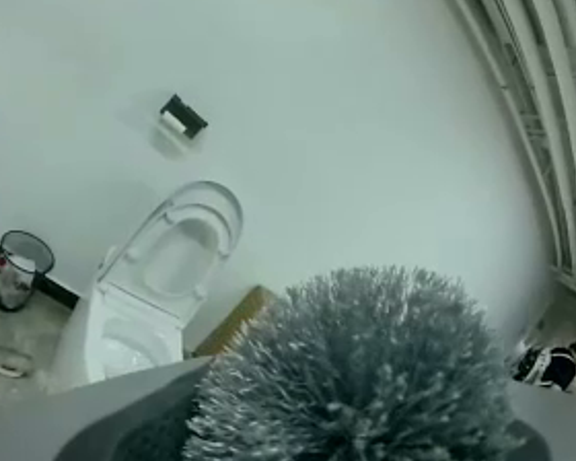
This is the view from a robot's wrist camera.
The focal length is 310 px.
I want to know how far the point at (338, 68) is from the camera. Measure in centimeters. 126.8 cm
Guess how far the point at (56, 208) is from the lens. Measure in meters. 1.103 m
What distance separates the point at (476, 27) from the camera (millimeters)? 1319 mm
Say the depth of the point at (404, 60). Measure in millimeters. 1356 mm
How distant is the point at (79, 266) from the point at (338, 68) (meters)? 1.439 m
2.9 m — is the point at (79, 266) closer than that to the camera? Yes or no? Yes
